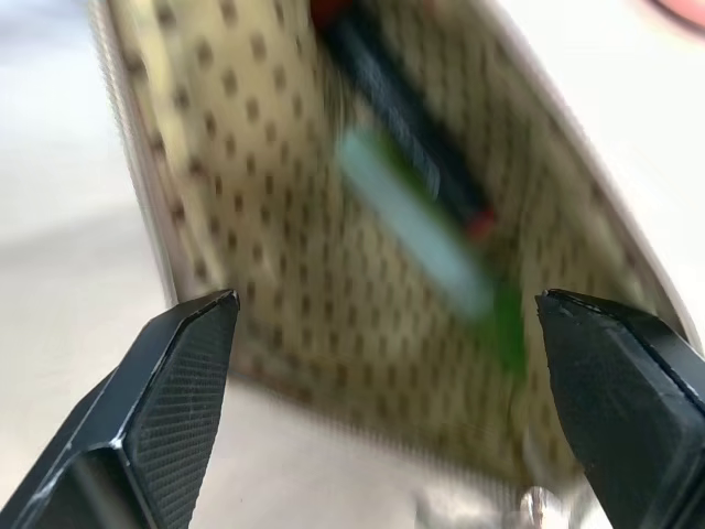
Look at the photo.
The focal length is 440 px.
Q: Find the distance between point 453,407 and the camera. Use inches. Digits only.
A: 6.1
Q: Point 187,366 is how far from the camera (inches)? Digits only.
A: 2.8
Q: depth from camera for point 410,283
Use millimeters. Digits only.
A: 160
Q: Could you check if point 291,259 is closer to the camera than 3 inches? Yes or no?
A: no
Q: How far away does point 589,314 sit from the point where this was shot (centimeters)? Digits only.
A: 7.8
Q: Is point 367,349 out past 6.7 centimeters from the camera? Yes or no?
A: yes
